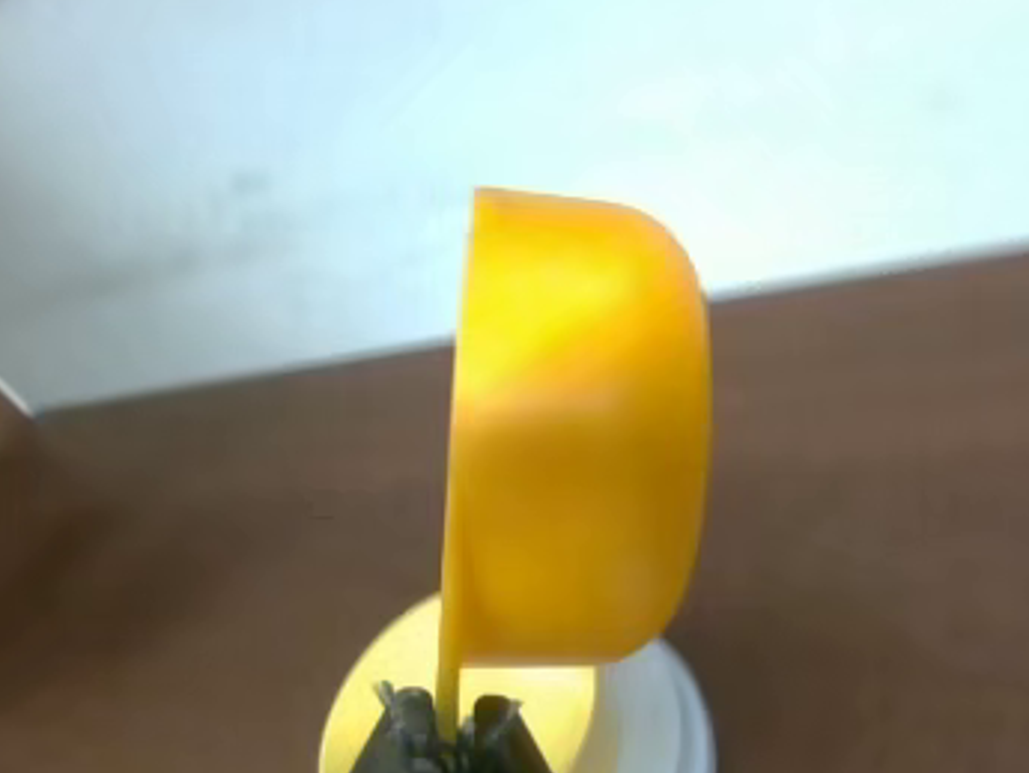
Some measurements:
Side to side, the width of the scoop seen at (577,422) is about 2.6 cm.
